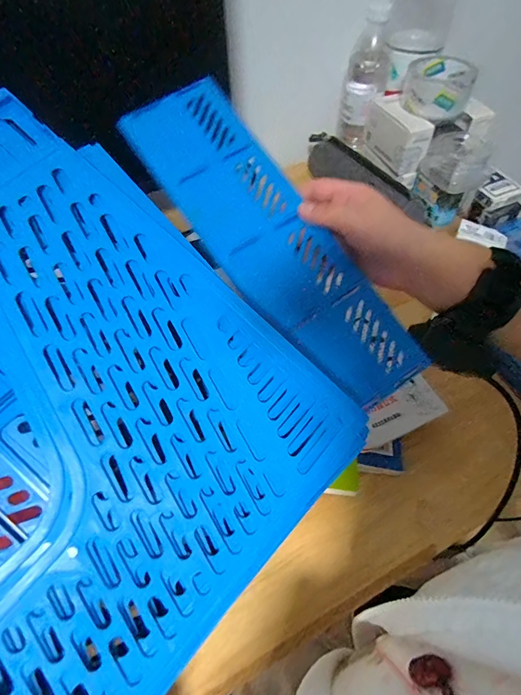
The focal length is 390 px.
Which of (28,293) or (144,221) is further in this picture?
(144,221)

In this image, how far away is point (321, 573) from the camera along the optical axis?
0.35m

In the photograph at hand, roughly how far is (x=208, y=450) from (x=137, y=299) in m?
0.10

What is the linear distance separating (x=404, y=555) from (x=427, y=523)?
0.04m

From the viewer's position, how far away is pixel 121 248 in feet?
0.76

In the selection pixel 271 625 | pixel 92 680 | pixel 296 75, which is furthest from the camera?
pixel 296 75

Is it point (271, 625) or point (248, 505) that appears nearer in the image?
point (248, 505)

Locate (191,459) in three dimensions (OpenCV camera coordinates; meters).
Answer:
(-0.039, 0.063, 0.218)

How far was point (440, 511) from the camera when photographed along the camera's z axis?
0.37m

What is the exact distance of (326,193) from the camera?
321mm

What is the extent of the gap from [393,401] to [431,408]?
0.126 ft

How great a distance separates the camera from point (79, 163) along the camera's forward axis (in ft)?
0.78

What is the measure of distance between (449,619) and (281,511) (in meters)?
0.10

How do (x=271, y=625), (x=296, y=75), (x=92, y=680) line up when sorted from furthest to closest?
(x=296, y=75)
(x=271, y=625)
(x=92, y=680)

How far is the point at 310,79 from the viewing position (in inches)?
31.03

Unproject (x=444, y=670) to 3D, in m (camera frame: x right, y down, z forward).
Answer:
(0.096, 0.169, 0.202)

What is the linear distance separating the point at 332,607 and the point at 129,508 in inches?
9.16

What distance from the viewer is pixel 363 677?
0.22m

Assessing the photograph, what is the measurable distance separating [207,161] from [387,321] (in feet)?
0.67

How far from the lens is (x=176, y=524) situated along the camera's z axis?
0.692 feet

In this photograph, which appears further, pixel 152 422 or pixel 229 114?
pixel 229 114

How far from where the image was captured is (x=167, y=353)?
0.737ft

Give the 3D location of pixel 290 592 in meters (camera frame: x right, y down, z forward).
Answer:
(0.026, 0.215, 0.340)
